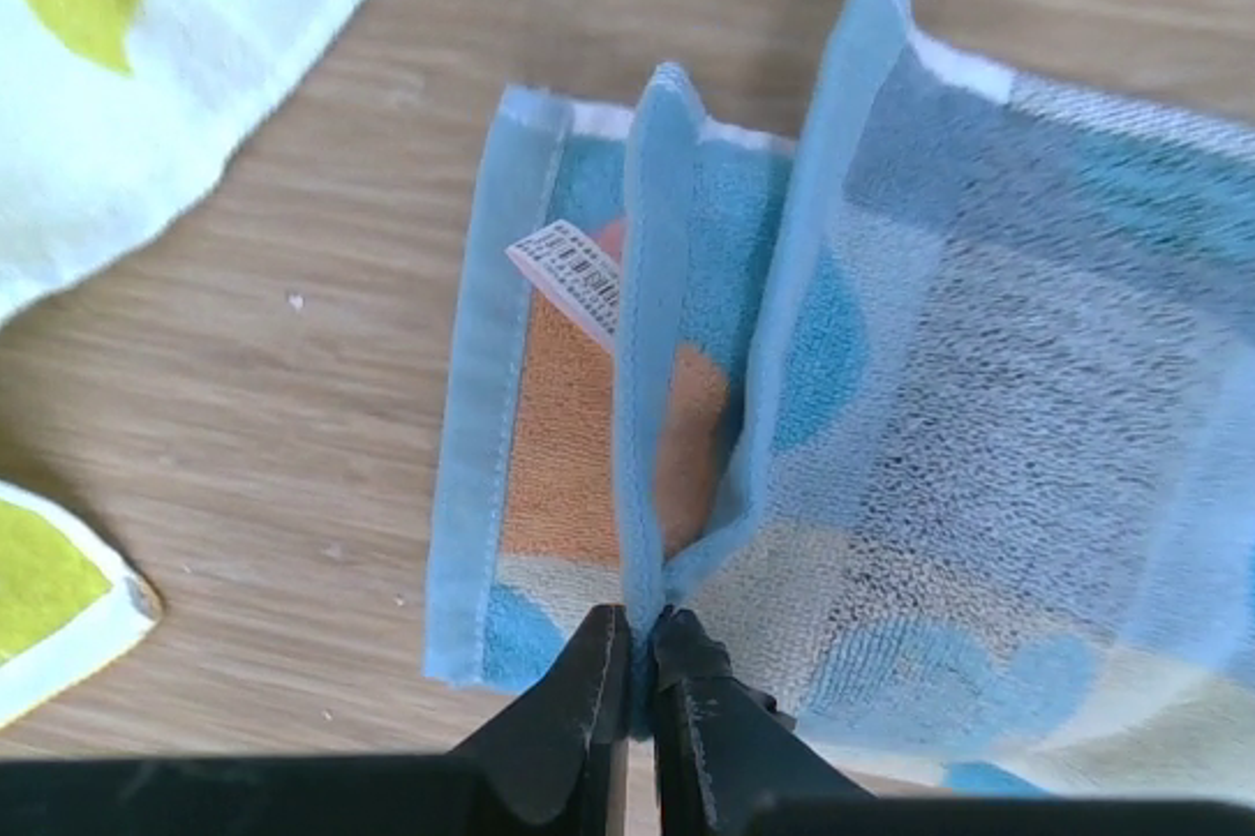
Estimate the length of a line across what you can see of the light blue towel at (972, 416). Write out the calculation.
Real size ≈ 14.6 cm
Opposite edges: (892, 773), (1048, 81)
Apparent size = sqrt((1048 - 892)^2 + (773 - 81)^2) = 709 px
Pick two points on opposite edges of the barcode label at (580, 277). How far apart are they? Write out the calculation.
Real size ≈ 1.5 cm
Opposite edges: (554, 304), (605, 254)
Apparent size = sqrt((605 - 554)^2 + (304 - 254)^2) = 71 px
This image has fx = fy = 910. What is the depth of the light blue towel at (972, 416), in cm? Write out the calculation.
Depth = focal length * real size / apparent size = 910 * 14.6 / 709 = 18.7 cm
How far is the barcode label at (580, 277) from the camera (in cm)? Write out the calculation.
Depth = focal length * real size / apparent size = 910 * 1.5 / 71 = 19.2 cm
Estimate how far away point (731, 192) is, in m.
0.178
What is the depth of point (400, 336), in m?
0.209
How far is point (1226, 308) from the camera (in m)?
0.169
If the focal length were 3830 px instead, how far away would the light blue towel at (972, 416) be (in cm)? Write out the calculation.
Depth = focal length * real size / apparent size = 3830 * 14.6 / 709 = 78.9 cm
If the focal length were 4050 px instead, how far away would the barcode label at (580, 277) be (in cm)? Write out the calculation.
Depth = focal length * real size / apparent size = 4050 * 1.5 / 71 = 85.6 cm
